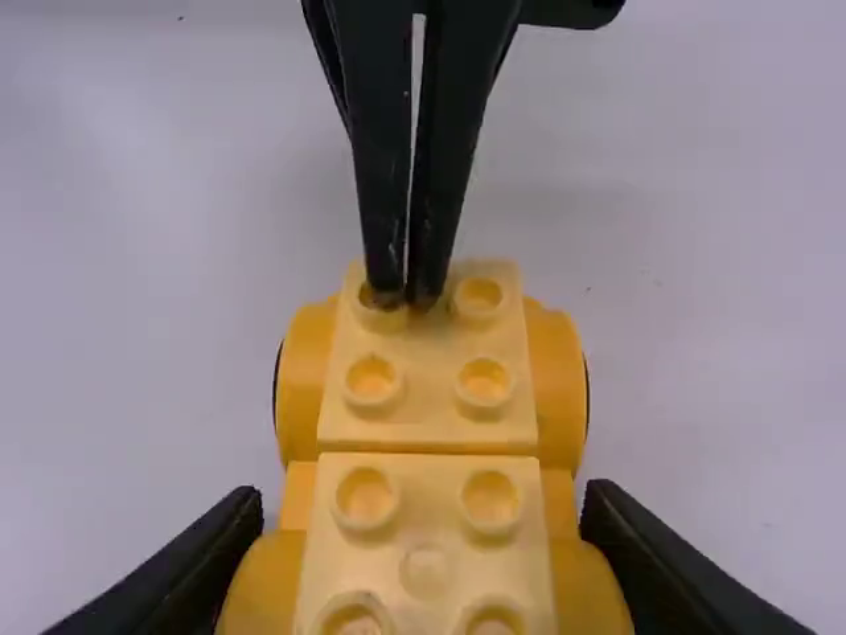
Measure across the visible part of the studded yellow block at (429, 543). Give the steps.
Real size: about 3.1 cm
Edge pixels: (307, 543), (547, 543)
Size in pixels = 547 - 307 = 240 px
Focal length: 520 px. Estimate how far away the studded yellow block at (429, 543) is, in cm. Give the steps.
Depth = focal length * real size / size in pixels = 520 * 3.1 / 240 = 6.7 cm
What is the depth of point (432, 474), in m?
0.072
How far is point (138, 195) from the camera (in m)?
0.172
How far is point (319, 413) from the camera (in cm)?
7.8
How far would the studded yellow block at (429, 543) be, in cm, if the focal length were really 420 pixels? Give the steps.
Depth = focal length * real size / size in pixels = 420 * 3.1 / 240 = 5.4 cm
